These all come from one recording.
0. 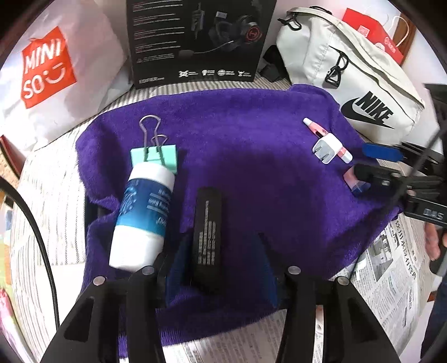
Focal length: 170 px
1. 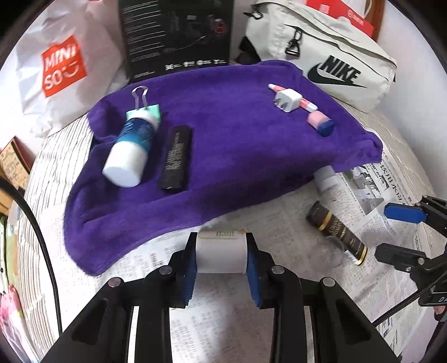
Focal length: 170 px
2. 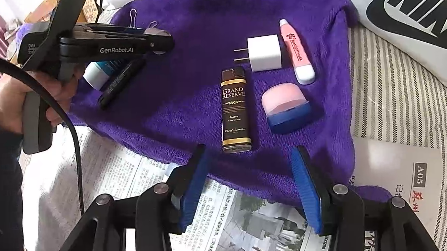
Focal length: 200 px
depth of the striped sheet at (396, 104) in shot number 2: 16 centimeters
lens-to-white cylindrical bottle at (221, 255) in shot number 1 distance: 10 centimeters
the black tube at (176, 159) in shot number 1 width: 2 centimeters
